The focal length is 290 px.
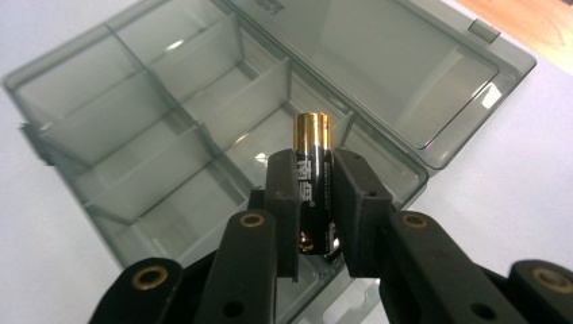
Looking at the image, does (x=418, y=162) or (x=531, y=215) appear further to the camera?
(x=531, y=215)

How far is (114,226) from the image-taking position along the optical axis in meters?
0.150

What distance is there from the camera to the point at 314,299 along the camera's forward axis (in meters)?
0.119

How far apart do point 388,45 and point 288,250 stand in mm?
194

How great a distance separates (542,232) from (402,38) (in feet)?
0.511

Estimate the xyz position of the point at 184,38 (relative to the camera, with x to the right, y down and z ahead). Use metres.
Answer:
(-0.077, -0.094, 0.223)

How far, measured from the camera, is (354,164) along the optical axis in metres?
0.093

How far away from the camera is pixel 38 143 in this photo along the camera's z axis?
151mm

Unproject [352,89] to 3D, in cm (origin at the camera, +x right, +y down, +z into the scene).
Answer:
(4.6, -5.0, 20.3)

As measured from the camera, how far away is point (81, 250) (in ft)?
0.542

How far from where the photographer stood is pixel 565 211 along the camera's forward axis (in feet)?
0.561

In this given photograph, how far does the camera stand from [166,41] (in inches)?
8.68

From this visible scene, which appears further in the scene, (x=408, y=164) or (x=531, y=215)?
(x=531, y=215)

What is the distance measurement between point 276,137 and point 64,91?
5.36 inches

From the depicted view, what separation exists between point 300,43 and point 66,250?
200 mm

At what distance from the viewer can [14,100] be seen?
0.160m

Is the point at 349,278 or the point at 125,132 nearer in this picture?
the point at 349,278

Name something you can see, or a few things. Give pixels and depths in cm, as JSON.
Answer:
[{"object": "battery", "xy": [312, 172], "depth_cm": 10.1}, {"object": "divider", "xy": [237, 101], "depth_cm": 15.8}, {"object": "raised dividers", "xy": [203, 128], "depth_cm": 15.0}]
